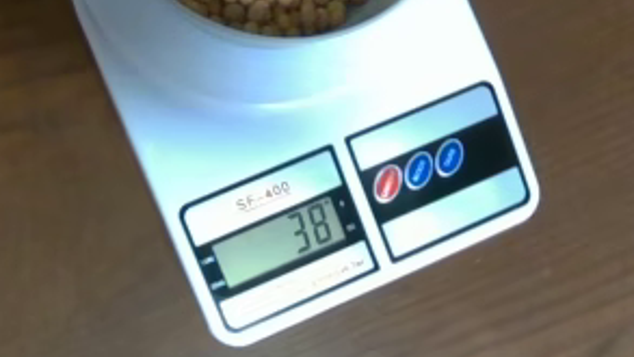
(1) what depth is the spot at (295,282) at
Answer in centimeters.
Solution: 28.3 centimeters
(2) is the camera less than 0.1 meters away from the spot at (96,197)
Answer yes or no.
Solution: No
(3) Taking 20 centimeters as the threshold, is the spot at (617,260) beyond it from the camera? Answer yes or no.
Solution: Yes
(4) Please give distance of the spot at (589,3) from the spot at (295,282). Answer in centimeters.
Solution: 19.2 centimeters
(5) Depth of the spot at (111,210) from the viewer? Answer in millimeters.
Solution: 288 millimeters
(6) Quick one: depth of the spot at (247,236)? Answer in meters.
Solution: 0.279 meters
